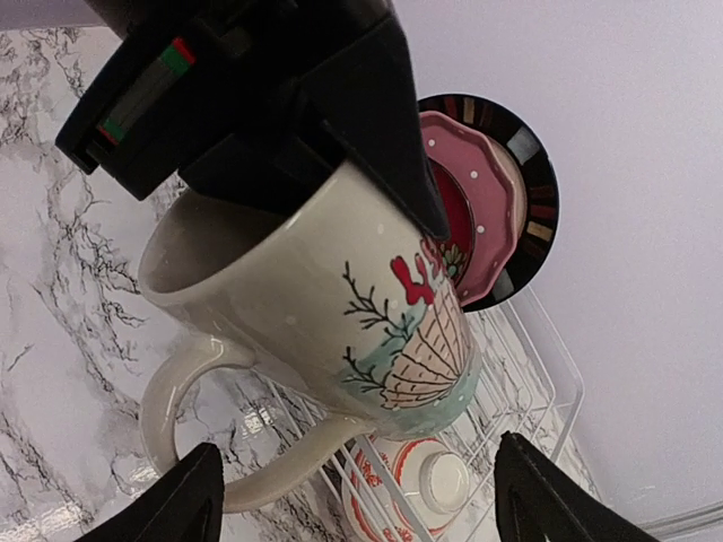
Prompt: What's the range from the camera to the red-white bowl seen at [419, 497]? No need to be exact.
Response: Approx. 25 cm.

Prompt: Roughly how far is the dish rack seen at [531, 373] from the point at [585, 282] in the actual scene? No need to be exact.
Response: Approx. 16 cm.

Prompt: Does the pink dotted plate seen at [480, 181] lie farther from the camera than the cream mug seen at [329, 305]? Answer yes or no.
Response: Yes.

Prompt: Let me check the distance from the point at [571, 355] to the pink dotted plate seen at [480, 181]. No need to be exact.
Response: Approx. 38 cm.

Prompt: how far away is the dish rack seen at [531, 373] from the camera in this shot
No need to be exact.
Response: Approx. 55 cm.

